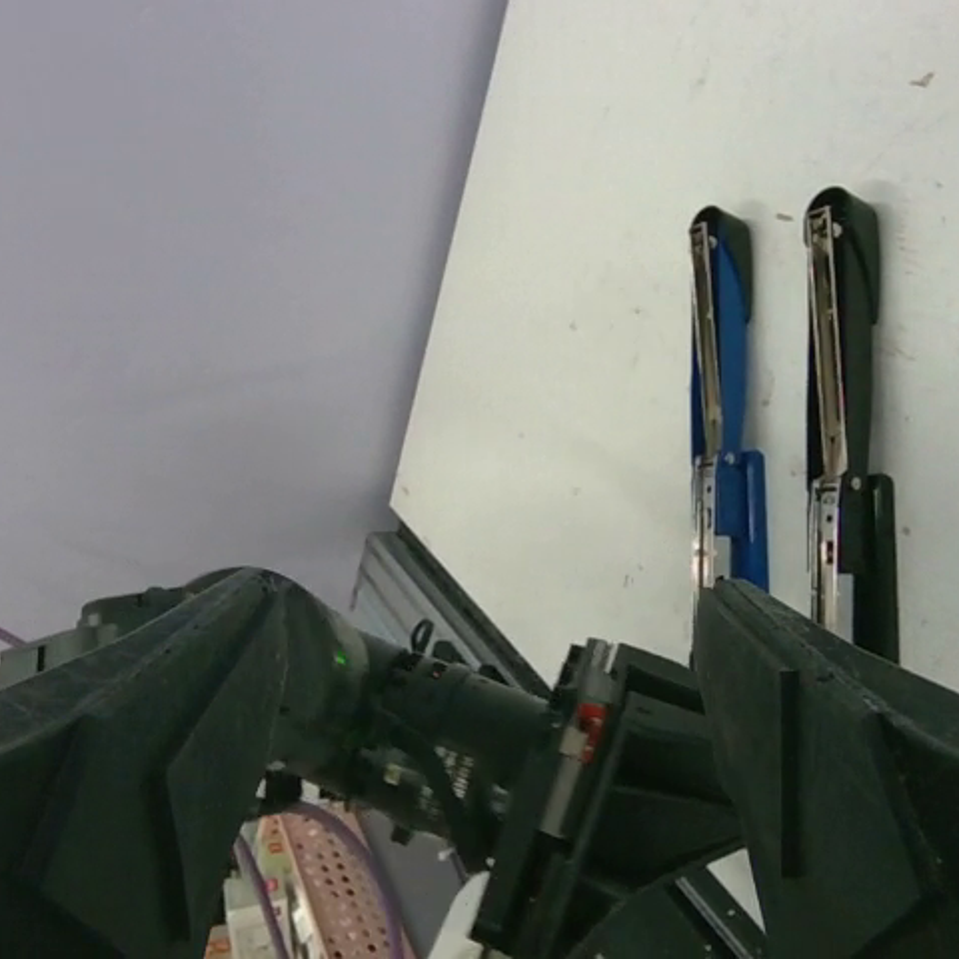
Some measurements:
Q1. How much reach is still needed along the approach axis to get level with the blue stapler (centimeters)? Tell me briefly.
A1. Roughly 22.2 centimetres.

Q2. In which lateral direction, left or right, does the blue stapler sit relative to the gripper? Tell me briefly.
A2. Right, I think.

